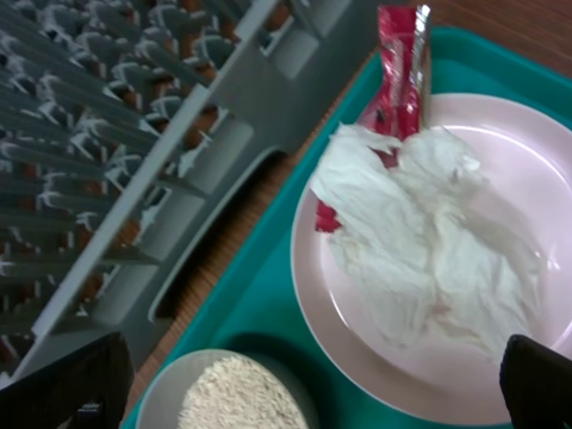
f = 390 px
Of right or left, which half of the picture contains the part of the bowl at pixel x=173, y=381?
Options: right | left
left

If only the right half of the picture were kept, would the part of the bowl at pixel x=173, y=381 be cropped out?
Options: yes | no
yes

